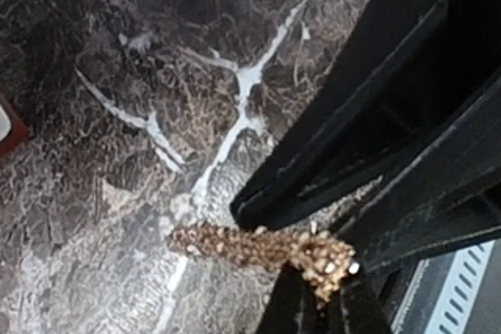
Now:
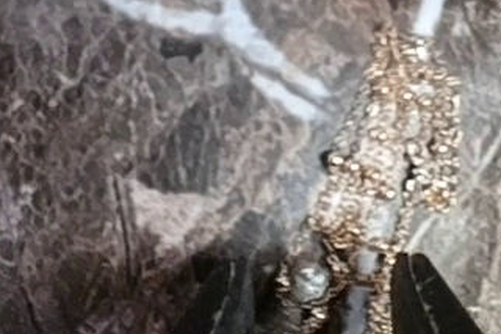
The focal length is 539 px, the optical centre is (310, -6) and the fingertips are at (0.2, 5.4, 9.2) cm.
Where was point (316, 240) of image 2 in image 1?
[170, 221]
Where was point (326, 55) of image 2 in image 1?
[185, 147]
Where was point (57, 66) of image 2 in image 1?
[79, 127]
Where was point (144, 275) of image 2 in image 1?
[101, 221]
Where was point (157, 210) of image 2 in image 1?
[111, 194]
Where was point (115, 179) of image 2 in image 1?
[96, 178]
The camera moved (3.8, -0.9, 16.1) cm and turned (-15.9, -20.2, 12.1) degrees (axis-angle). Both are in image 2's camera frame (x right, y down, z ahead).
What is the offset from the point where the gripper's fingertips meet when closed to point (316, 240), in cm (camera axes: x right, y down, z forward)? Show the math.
Match in image 1: (170, 221)
Lens distortion: too large to triangulate
Depth by eye ≈ 10.3 cm
Right of the camera ≈ 0.1 cm
Down from the camera ≈ 5.1 cm
Offset = (right, down, depth) - fingertips = (0.1, 5.1, 10.3) - (0.2, 5.4, 9.2) = (-0.1, -0.3, 1.1) cm
Is that point where the fingertips would close? maybe
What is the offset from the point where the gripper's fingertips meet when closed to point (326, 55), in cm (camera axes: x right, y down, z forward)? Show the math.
Match in image 1: (185, 147)
Lens distortion: too large to triangulate
Depth by eye ≈ 11.4 cm
Right of the camera = (x - centre x) × depth / focal length = (326 - 310) × 11.4 / 539 = 0.3 cm
Down from the camera = (y - centre y) × depth / focal length = (55 - (-6)) × 11.4 / 539 = 1.3 cm
Offset = (right, down, depth) - fingertips = (0.3, 1.3, 11.4) - (0.2, 5.4, 9.2) = (0.1, -4.1, 2.2) cm
Is that point where the fingertips would close? no
